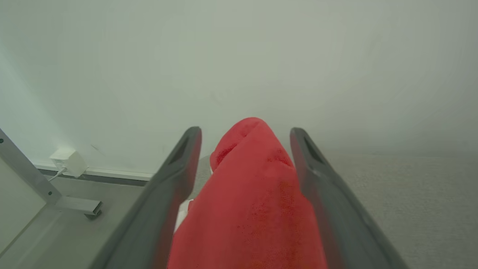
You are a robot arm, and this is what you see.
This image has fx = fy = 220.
Camera depth of the small white box at x=67, y=160 relative to the garment at x=246, y=239: farther.
to get centred horizontally in the frame, the small white box at x=67, y=160 needs to go right.
Moving the garment at x=246, y=239 over to the small white box at x=67, y=160 requires a horizontal shift in the frame to the left.
